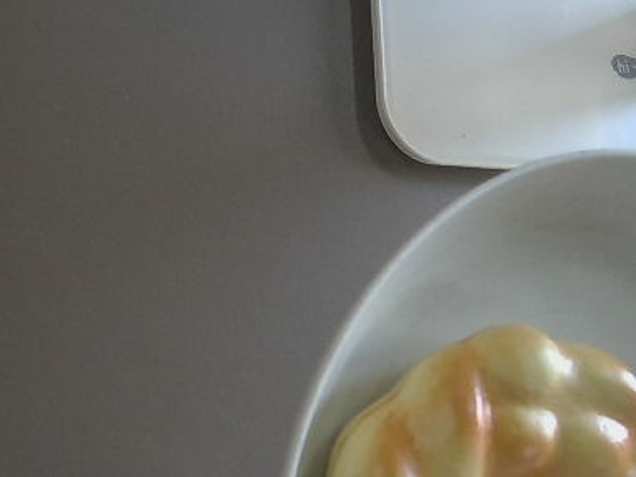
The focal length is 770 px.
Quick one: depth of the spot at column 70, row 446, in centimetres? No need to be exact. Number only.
32
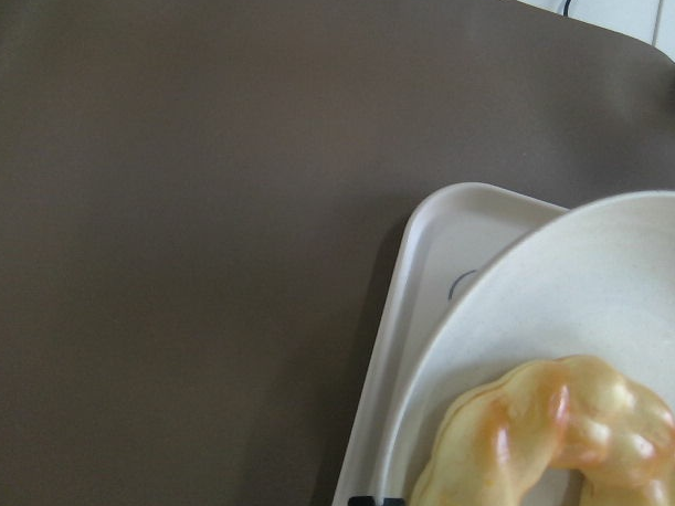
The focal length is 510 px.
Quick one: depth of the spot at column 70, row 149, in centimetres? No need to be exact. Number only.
23
